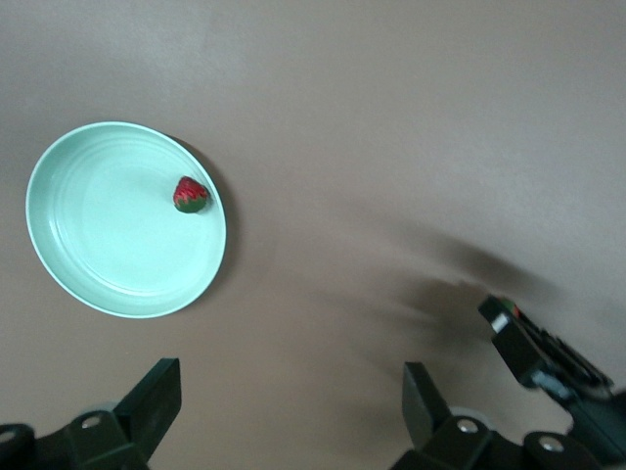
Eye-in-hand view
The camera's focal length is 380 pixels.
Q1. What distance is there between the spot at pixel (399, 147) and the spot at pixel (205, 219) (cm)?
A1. Around 20.8 cm.

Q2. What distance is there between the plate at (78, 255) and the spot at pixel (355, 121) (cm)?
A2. Around 32.0 cm.

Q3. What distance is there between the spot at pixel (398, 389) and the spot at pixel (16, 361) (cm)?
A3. Around 45.1 cm.

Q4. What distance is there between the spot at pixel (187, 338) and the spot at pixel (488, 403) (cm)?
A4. Around 36.1 cm.

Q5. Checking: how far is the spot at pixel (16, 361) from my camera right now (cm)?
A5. Around 44.4 cm.

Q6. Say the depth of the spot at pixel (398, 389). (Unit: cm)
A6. Around 44.2 cm.

